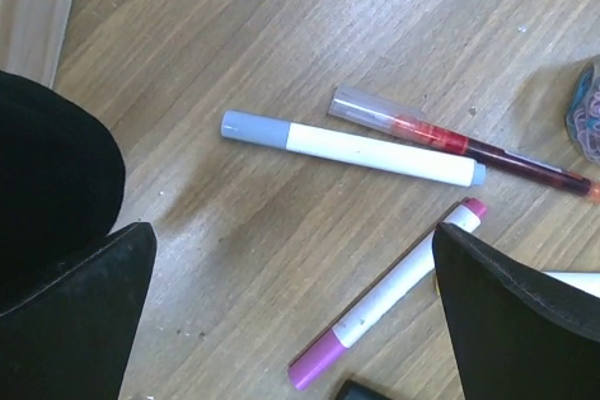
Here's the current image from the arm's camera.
the pink marker horizontal offset from tool tip: Right by 0.036 m.
the pink marker forward offset from the gripper tips along the approach axis: 0.020 m.
